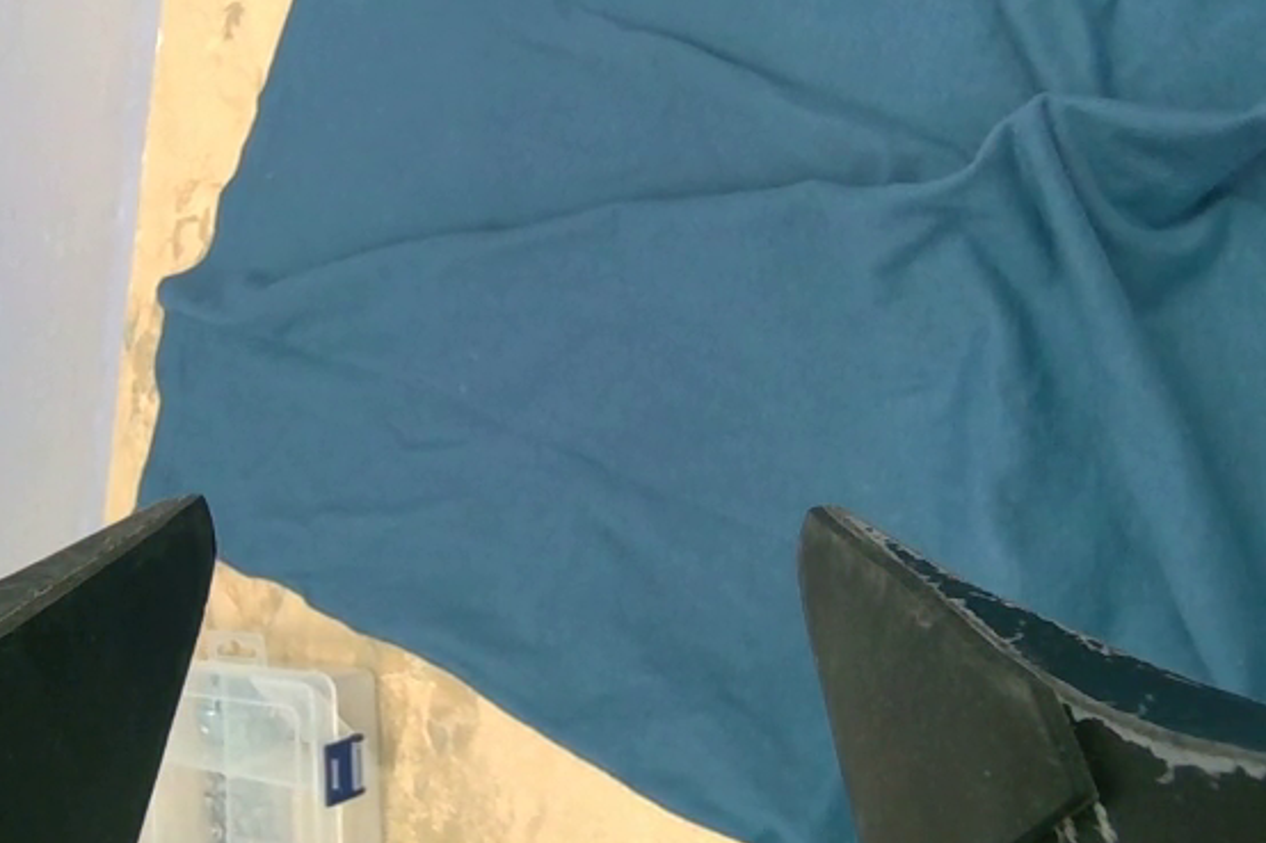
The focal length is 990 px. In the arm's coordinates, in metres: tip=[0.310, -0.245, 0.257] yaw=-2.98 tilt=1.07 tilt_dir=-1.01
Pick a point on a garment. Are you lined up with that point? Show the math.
Garment: at (1006, 167)
Going straight down, the gripper lands at: (917, 492)
Offset right in the picture ≈ 0.041 m
Offset up in the picture ≈ 0.096 m
Picture right, in the arm's axes = (cos(yaw), sin(yaw)) = (cos(-2.98), sin(-2.98)) = (-0.987, -0.161)
Picture up, in the arm's axes = (-sin(yaw), cos(yaw)) = (0.161, -0.987)
Move = offset right × picture right + offset up × picture up = 0.041 × (-0.987, -0.161) + 0.096 × (0.161, -0.987) = (-0.025, -0.101) m
New position = tip + move = (0.310, -0.245) + (-0.025, -0.101) = (0.285, -0.346) m
Length of the move = √((-0.025)² + (-0.101)²) = 0.104 m
Lined up (within 0.02 m)? 0.104 ≥ 0.02, so no
